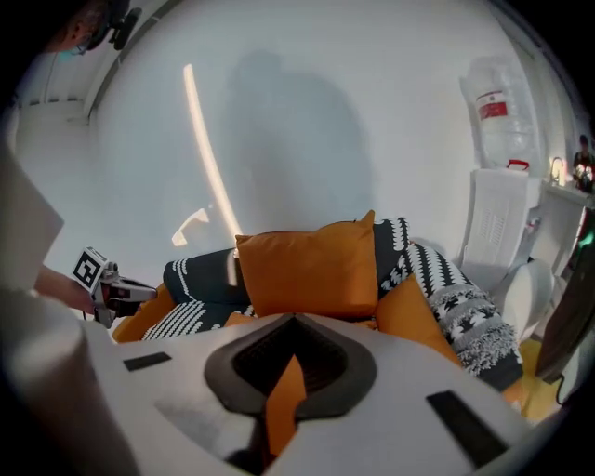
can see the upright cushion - Yes
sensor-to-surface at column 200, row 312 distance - 0.705 m
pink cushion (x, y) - Pink cushion not visible
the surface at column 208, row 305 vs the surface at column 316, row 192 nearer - The surface at column 316, row 192
